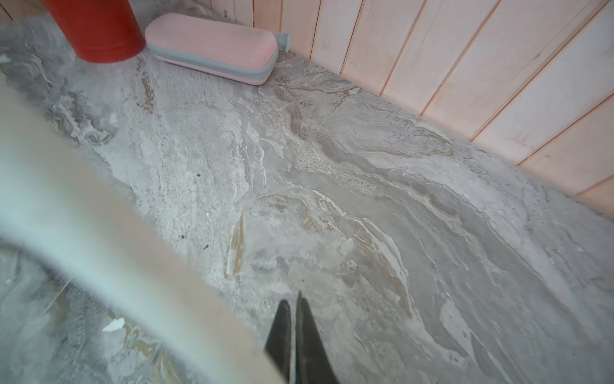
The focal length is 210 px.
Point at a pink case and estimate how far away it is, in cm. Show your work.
Pixel: (231, 51)
Edge pixels: (146, 27), (275, 61)
Size in pixels = √((275 − 146)² + (61 − 27)²) = 133 px
Physical size ≈ 17.3 cm
Depth = focal length × physical size ÷ size in pixels = 210 × 17.3 ÷ 133 = 27.3 cm
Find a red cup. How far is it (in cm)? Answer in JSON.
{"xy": [99, 26], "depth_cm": 27.0}
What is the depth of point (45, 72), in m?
0.28
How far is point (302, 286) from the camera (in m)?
0.17
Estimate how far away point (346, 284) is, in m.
0.18
